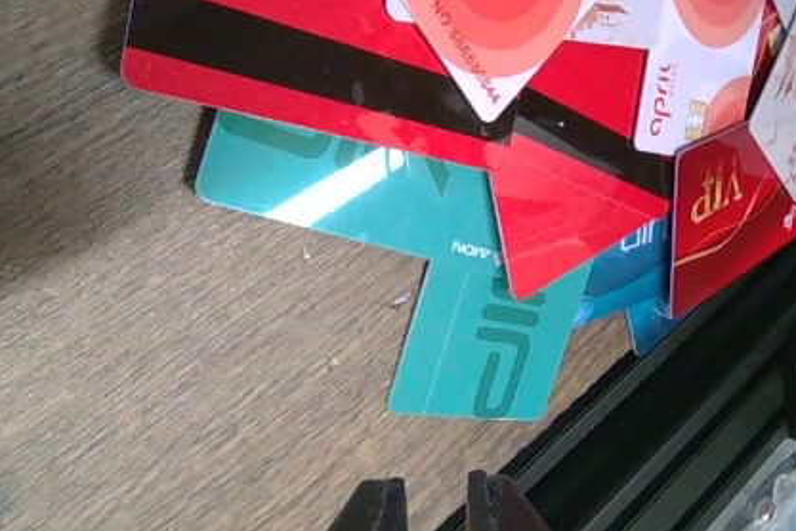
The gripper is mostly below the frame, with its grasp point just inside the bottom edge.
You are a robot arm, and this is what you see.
gripper tip distance to the teal card at (483, 352) (cm)	9.9
the red card at (737, 214) left or right of hand	right
jaw tips to the red card at (737, 214) forward along the approach axis (cm)	15.4
